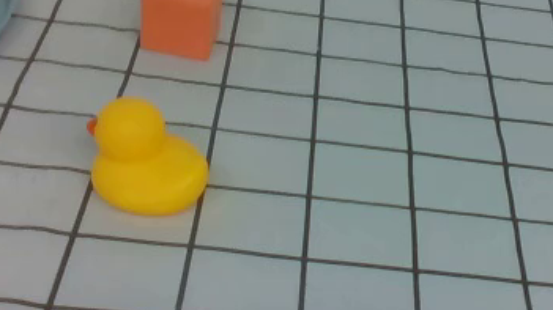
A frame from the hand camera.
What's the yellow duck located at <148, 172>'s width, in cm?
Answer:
5.1 cm
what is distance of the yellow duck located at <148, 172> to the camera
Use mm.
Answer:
390 mm
